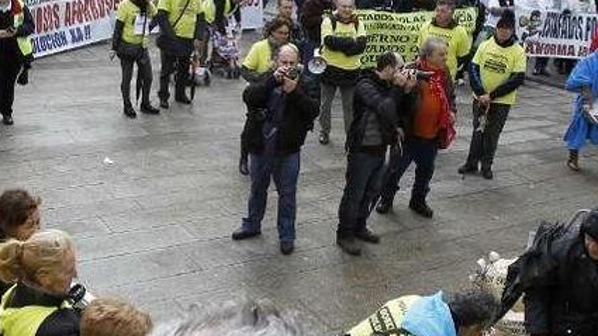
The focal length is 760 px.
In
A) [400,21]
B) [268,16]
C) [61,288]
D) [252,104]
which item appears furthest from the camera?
[268,16]

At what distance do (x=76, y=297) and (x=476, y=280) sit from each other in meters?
3.41

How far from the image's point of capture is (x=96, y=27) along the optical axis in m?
14.2

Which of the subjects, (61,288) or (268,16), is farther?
(268,16)

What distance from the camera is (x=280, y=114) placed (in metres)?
6.70

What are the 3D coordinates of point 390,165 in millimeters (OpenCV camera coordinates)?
(919, -28, 7957)

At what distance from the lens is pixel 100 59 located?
13.5 m

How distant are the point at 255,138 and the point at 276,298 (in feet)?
4.91

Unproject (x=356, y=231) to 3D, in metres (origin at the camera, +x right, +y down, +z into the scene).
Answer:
(0.54, 0.61, 7.47)

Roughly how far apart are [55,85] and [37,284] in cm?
899

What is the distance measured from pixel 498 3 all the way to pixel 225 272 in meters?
10.6

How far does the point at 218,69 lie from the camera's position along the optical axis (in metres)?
13.3

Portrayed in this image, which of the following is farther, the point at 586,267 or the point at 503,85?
the point at 503,85

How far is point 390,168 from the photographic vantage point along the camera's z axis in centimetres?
800

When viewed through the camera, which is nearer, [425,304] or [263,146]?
[425,304]

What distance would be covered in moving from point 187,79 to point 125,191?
374 centimetres

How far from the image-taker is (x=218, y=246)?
710 cm

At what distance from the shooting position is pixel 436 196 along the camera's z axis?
8.97 m

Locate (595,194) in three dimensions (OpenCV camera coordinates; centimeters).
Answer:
(360, 33, 977)

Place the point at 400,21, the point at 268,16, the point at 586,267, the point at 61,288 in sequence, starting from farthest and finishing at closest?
the point at 268,16 → the point at 400,21 → the point at 586,267 → the point at 61,288

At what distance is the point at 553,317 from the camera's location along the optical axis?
15.2 feet

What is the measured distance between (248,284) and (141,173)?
2.68m

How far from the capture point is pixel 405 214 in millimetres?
8365
